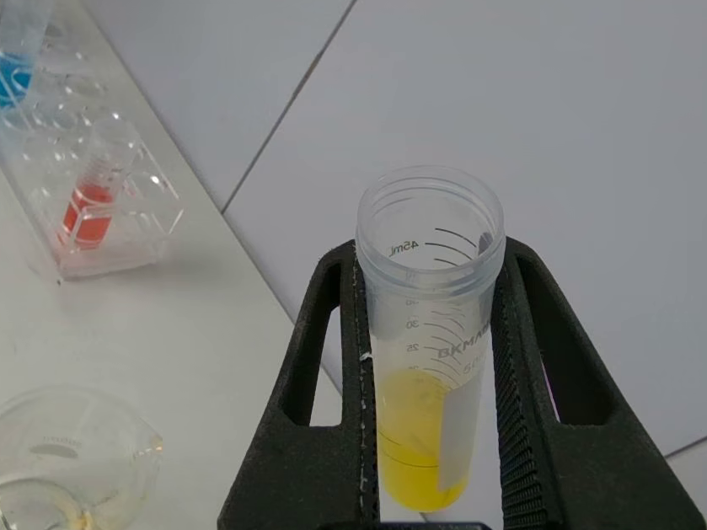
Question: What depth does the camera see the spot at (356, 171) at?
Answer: 0.460 m

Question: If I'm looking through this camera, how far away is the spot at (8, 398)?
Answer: 0.351 m

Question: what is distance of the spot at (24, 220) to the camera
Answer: 0.437 m

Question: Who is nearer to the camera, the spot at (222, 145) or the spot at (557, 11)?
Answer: the spot at (557, 11)

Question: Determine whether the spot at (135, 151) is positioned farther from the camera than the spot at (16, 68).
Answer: nope

